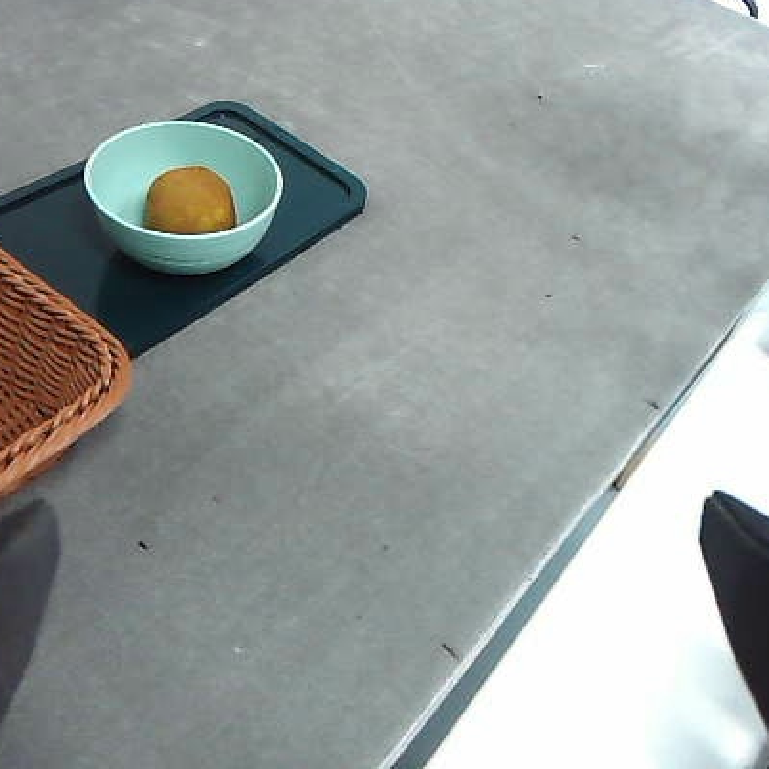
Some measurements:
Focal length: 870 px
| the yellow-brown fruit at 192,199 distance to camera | 54.3cm |
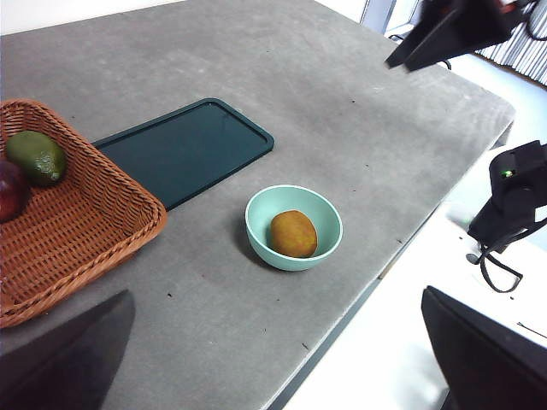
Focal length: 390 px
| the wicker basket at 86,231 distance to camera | 45.4cm |
